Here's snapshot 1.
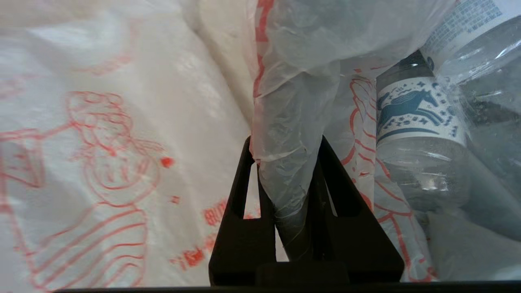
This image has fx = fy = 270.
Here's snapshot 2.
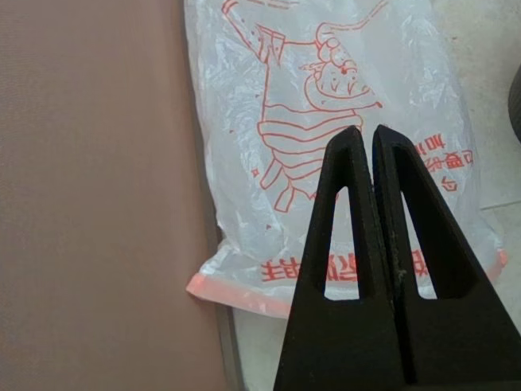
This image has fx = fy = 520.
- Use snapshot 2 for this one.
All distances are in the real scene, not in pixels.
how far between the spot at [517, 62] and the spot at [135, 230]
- Close to 0.581 m.
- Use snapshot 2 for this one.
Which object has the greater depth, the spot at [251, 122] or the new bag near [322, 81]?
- The new bag near [322, 81] is the more distant one.
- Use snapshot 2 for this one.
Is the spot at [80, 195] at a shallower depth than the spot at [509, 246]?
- yes
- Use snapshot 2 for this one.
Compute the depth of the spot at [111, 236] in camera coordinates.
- The camera is 0.445 m from the spot at [111, 236].
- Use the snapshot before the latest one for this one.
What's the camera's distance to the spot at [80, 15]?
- The spot at [80, 15] sits about 0.383 m away.
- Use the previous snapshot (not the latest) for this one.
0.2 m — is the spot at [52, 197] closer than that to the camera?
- no
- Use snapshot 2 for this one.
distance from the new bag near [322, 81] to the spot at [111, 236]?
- roughly 0.342 m
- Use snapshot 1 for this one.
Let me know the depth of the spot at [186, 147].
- I'd say 0.360 m.
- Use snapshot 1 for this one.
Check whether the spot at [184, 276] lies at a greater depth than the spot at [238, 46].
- no
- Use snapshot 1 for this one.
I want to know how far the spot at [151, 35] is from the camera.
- Approximately 0.361 m.
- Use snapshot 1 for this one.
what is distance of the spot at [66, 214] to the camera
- 0.313 m, roughly.
